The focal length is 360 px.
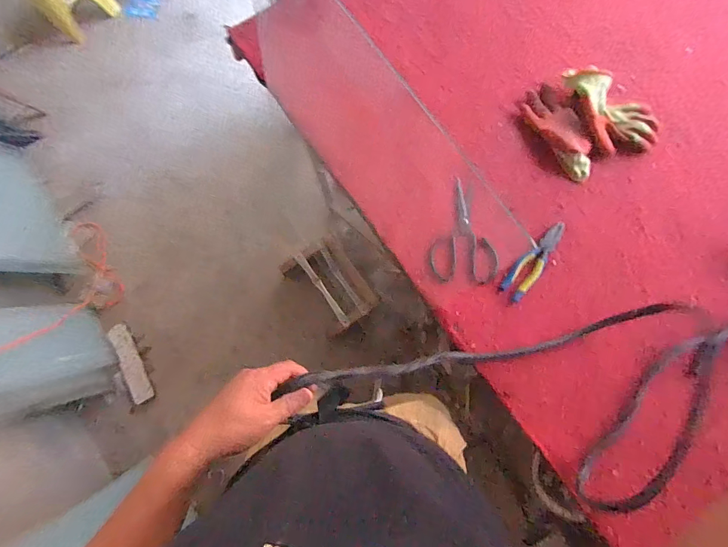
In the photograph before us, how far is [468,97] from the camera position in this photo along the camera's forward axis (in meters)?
0.830

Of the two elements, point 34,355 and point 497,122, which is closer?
point 497,122

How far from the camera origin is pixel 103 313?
157.1 centimetres

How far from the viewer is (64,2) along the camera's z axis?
5.618 ft

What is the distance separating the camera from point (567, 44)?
0.848 m

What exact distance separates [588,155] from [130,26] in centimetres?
220.3

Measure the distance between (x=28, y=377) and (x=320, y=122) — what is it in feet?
4.590

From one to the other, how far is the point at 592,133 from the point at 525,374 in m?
0.527

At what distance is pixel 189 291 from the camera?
166.1 cm

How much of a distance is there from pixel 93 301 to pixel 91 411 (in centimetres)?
45.7

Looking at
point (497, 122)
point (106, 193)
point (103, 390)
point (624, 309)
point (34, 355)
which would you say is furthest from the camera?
point (106, 193)

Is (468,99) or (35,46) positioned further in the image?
(35,46)

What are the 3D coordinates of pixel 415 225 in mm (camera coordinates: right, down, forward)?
(108, -100, 754)

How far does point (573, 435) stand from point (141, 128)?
2.116 metres

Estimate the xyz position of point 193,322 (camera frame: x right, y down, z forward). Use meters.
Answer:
(-0.763, 0.218, 1.620)

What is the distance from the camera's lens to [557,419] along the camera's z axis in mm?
681

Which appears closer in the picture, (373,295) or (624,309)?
(624,309)

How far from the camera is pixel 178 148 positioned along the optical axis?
70.28 inches

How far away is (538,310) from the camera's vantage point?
2.376 feet

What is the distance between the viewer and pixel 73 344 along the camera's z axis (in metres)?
1.439

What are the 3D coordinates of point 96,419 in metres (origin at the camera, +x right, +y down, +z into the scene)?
(-1.064, 0.579, 1.441)

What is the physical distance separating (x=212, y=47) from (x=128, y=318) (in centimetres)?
134.3

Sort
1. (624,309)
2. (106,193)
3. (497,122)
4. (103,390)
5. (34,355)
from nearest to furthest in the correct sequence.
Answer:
(624,309)
(497,122)
(34,355)
(103,390)
(106,193)
